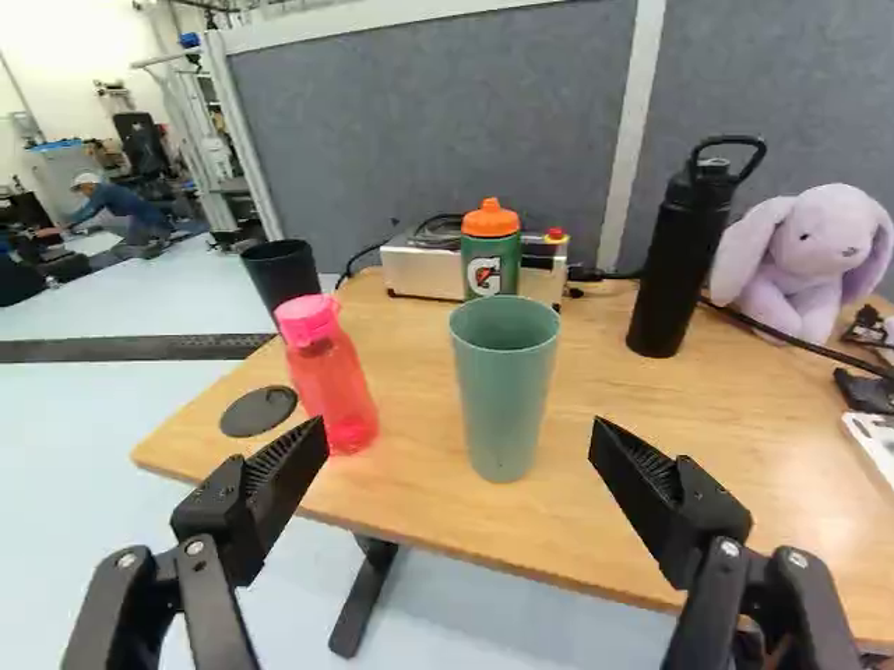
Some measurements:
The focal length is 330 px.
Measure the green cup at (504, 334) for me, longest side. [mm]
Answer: I'd say 167 millimeters.
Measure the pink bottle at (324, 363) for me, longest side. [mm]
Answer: I'd say 172 millimeters.
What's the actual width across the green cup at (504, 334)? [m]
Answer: Best guess: 0.068 meters.
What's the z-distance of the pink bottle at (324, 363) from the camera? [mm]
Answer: 303 millimeters or so.
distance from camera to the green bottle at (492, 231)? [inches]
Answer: I'd estimate 14.9 inches.
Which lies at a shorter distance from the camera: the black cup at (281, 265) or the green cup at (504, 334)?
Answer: Pretty sure it's the green cup.
